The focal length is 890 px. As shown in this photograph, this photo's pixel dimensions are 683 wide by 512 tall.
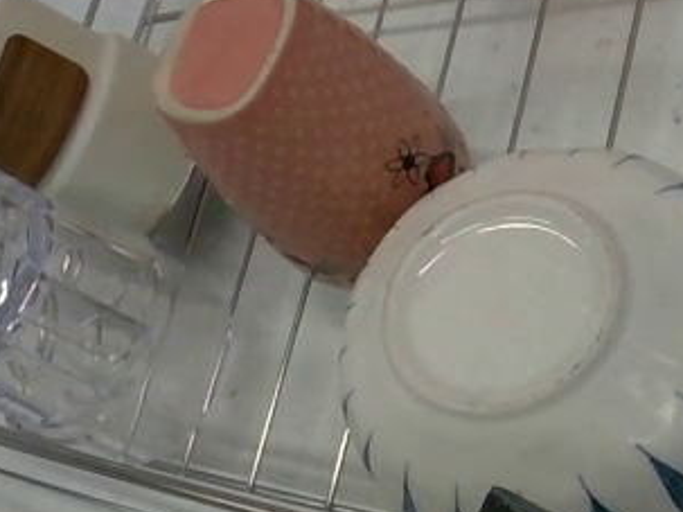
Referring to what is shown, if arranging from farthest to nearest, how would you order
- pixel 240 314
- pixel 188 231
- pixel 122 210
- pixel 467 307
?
pixel 188 231 > pixel 240 314 > pixel 122 210 > pixel 467 307

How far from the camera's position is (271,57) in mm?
222

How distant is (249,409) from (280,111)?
13.4cm

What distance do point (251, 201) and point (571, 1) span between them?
15.0cm

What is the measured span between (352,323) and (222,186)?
0.180 ft

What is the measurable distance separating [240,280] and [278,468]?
0.258 ft

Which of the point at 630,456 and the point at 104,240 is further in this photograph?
the point at 104,240

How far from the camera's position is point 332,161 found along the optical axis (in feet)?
0.783

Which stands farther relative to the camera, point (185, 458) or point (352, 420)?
point (185, 458)

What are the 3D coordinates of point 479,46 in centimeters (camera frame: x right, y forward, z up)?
(4.8, 34.4, 7.5)

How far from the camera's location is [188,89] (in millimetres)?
233

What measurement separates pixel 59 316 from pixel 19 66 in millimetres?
90

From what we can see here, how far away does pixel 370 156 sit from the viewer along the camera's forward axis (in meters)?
0.245

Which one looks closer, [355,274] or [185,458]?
[355,274]

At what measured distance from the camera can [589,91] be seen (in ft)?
1.030

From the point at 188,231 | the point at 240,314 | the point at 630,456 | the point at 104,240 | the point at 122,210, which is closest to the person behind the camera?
the point at 630,456

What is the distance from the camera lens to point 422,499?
207mm

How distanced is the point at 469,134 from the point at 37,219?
15.8cm

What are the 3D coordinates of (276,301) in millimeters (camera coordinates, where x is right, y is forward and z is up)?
(-25, 337, -17)

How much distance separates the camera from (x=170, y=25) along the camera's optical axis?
44.7cm

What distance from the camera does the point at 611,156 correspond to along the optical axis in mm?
223

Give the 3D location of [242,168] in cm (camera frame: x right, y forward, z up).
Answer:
(-2.7, 23.6, 2.3)

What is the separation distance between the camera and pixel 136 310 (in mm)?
274
